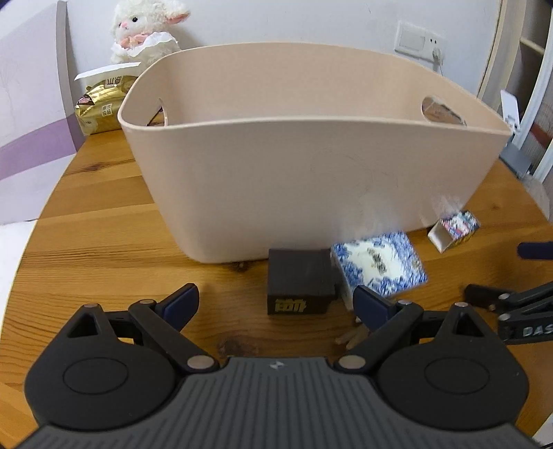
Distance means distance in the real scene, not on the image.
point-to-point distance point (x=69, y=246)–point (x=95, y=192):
7.4 centimeters.
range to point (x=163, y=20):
31.4 centimeters.
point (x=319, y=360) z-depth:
6.1 centimeters.
